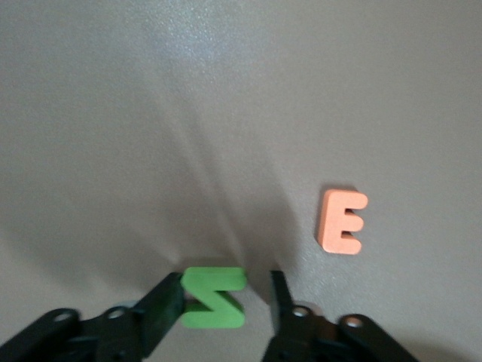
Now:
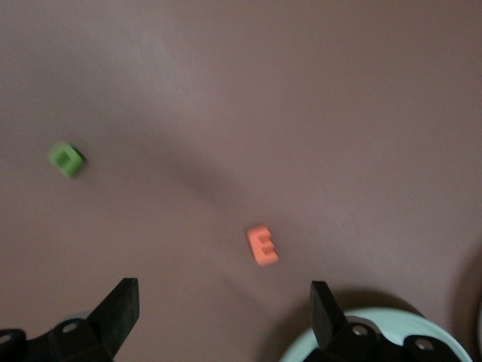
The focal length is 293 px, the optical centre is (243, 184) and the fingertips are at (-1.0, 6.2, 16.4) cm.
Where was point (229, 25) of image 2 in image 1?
out of view
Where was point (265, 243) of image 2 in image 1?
[350, 220]
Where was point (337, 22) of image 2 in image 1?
out of view
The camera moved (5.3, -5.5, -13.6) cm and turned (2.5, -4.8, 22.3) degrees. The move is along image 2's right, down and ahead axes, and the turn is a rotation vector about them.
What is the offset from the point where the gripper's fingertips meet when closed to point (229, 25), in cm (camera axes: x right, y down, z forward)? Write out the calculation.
Same point in image 1: out of view, so can't triangulate
Depth ≈ 26.7 cm
Right of the camera = (x − centre x) × depth ÷ focal length = (229 − 243) × 26.7 ÷ 293 = -1.3 cm
Down from the camera = (y − centre y) × depth ÷ focal length = (25 − 184) × 26.7 ÷ 293 = -14.5 cm
From the fingertips = (right, down, depth) − fingertips = (-1.3, -14.5, 26.7) − (-1.0, 6.2, 16.4) = (-0.3, -20.7, 10.3) cm
Between the fingers? no
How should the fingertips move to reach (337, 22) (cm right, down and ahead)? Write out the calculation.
Same point in image 1: out of view, so can't triangulate
Depth ≈ 26.8 cm
Right of the camera ≈ 8.7 cm
Down from the camera ≈ -15.0 cm
From the fingertips = (right, down, depth) − fingertips = (8.7, -15.0, 26.8) − (-1.0, 6.2, 16.4) = (9.7, -21.2, 10.4) cm
Between the fingers? no
